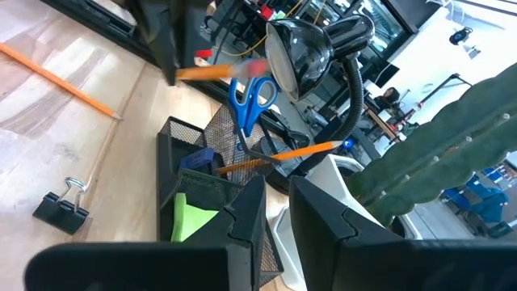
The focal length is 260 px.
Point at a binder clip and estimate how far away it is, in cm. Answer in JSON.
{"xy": [61, 213], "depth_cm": 19.9}
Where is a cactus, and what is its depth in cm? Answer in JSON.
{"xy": [464, 141], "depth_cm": 24.1}
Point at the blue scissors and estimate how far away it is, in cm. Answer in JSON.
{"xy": [248, 108], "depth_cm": 35.0}
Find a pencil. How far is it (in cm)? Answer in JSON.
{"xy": [95, 103], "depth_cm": 32.0}
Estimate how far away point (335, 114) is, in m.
4.10
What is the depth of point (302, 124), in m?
3.81
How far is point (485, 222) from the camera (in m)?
4.81
